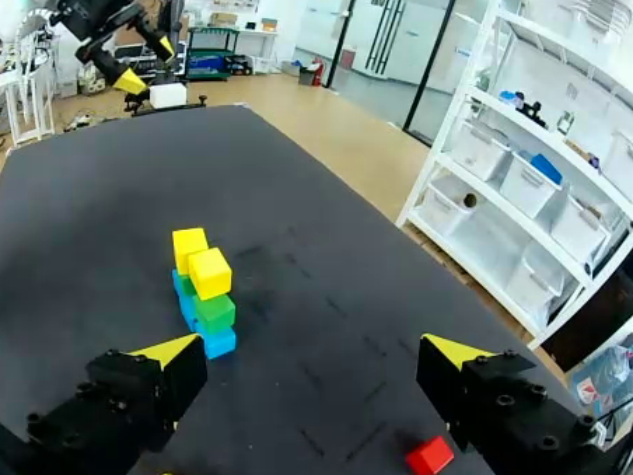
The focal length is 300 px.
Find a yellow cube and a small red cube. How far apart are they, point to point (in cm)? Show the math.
Yellow cube: at (209, 269), depth ≈ 23.6 cm
Small red cube: at (430, 458), depth ≈ 20.2 cm
Offset across the image ≈ 26.3 cm
Depth offset = 23.6 − 20.2 = 3.4 cm
Total distance = √(offset across the image² + depth offset²) = √(26.3² + 3.4²) = 26.5 cm
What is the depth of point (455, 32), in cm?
231.0
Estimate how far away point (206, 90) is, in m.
2.941
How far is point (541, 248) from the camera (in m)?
1.320
